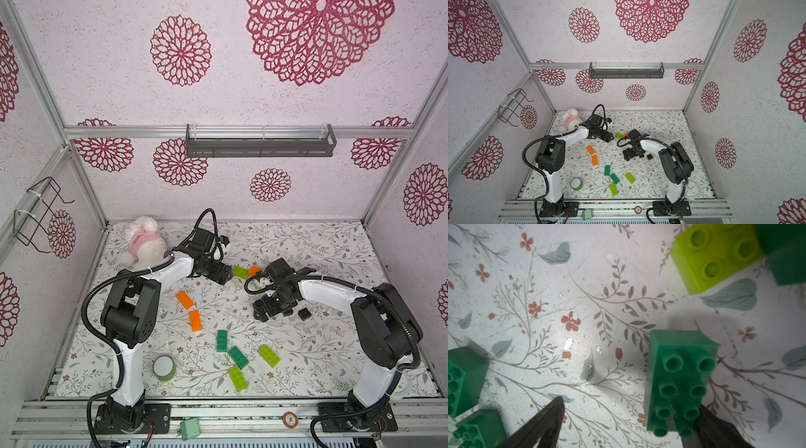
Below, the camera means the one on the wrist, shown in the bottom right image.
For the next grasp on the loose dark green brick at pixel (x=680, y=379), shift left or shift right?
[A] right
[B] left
A
